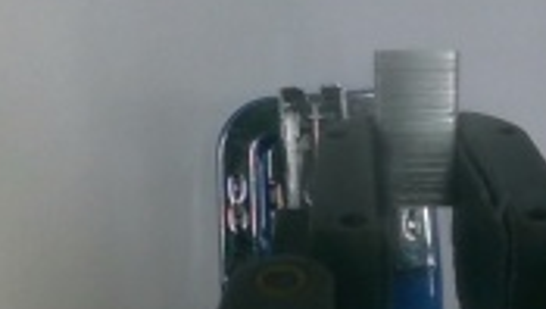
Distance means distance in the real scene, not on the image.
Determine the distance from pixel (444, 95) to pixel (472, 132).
~7 millimeters.
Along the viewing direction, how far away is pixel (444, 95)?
~98 millimeters.
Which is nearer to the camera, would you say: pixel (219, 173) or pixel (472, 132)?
Pixel (472, 132).
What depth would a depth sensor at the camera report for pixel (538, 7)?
~184 millimeters.
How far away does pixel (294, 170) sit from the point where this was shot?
~160 millimeters.
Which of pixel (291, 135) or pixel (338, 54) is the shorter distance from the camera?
Pixel (291, 135).
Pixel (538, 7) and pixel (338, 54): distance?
~58 millimeters.
